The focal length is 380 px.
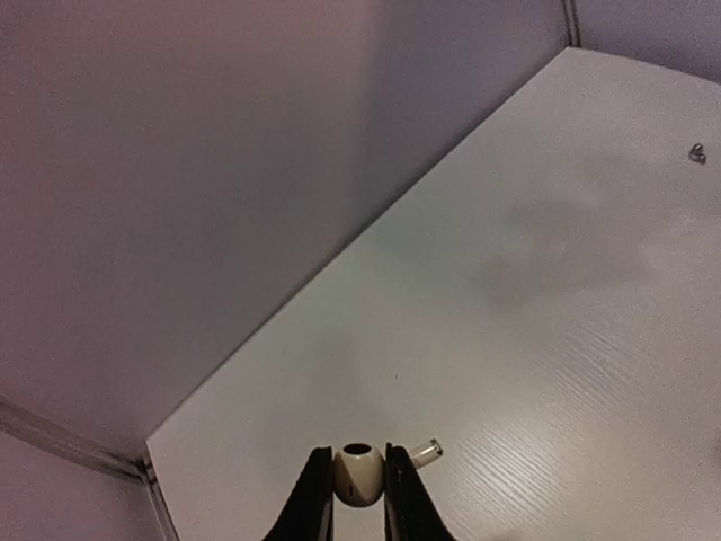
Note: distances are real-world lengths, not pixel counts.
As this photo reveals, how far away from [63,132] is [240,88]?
19.5 centimetres

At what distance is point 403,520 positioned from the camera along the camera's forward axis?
6.3cm

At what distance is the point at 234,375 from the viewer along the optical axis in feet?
1.635

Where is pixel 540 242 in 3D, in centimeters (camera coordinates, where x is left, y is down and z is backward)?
(-21.9, -2.7, -42.5)

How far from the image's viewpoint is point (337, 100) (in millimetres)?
448

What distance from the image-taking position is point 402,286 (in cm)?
47.3

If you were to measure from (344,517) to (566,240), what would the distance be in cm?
39.3

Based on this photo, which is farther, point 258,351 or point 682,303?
point 258,351

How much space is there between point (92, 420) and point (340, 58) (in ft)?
1.961

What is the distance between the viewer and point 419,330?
427 millimetres

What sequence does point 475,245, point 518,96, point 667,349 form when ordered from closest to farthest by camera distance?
point 667,349, point 475,245, point 518,96

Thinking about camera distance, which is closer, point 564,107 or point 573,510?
point 573,510

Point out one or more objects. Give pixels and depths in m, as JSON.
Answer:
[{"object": "white earbud", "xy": [358, 476], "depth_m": 0.086}]

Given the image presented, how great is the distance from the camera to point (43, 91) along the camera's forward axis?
0.255m

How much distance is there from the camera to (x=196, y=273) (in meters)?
0.445

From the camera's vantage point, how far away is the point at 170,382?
0.487m

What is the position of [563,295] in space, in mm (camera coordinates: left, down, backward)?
(-223, 33, -373)

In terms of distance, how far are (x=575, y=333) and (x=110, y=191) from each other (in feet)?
1.648
